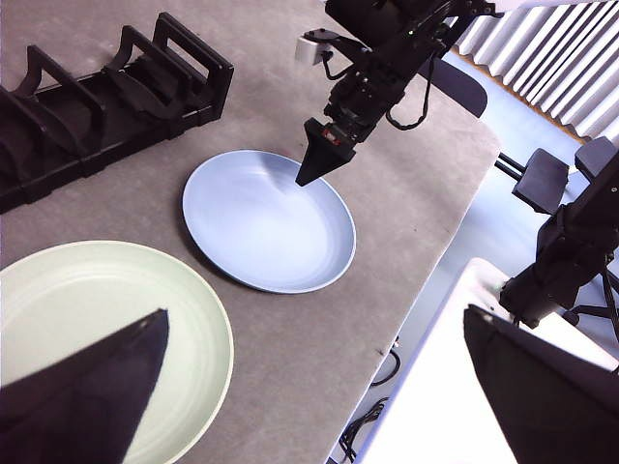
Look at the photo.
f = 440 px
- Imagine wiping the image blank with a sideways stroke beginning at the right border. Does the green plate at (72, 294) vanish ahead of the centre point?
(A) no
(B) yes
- A
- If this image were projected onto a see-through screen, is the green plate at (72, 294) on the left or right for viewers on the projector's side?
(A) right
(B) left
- B
